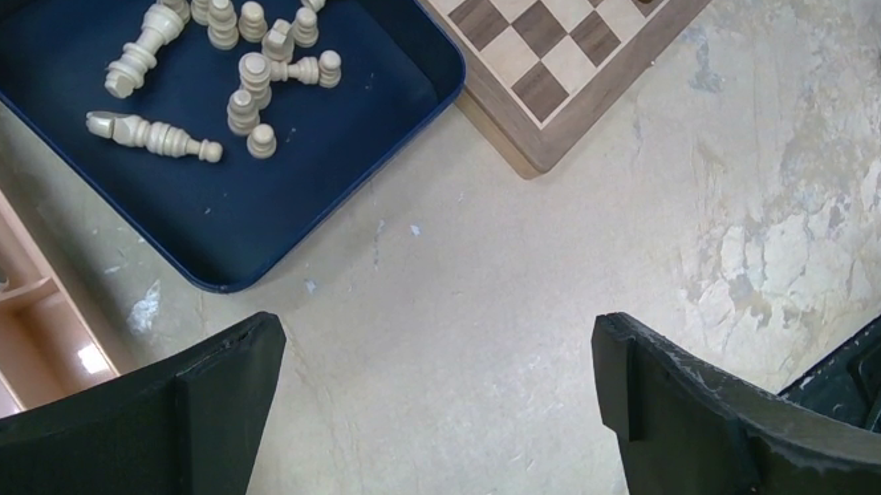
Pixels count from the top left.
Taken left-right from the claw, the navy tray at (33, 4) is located 22.1 cm left.
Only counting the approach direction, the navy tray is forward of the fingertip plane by 20.2 cm.
